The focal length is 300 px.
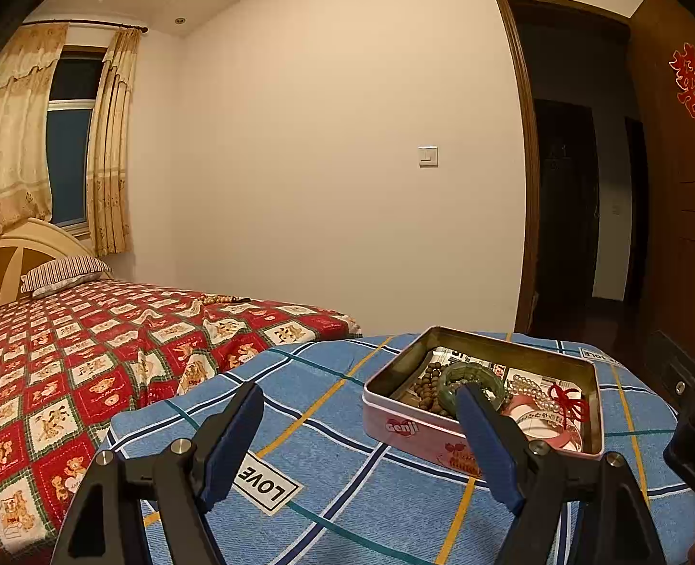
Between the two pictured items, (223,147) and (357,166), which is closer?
(357,166)

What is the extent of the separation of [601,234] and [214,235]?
325.6cm

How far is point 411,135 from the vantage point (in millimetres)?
1188

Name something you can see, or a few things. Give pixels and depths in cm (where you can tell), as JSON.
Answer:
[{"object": "blue plaid cloth", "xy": [336, 485], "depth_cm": 17.1}, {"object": "pink tin", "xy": [404, 425], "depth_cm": 19.7}, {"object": "white label reading LOVE", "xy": [265, 485], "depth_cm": 16.8}, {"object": "red patterned cover", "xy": [68, 360]}]

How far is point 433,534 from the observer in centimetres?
12.4

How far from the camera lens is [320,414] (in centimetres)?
24.8

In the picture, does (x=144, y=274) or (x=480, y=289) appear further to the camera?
(x=144, y=274)

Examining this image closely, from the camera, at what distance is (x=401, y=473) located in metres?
0.18

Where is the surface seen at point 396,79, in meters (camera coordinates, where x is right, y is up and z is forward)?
(0.219, 0.963, 1.139)

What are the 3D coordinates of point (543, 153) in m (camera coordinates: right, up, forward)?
(1.751, 1.223, 2.070)

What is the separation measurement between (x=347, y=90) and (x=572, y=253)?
2.35 meters

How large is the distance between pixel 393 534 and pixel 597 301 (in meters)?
3.13

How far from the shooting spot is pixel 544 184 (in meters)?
2.13

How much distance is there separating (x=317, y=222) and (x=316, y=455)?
4.455 ft

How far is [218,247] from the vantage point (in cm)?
182.5

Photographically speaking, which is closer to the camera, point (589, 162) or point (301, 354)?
point (301, 354)

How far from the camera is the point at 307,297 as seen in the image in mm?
1608

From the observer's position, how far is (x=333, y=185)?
1.40m
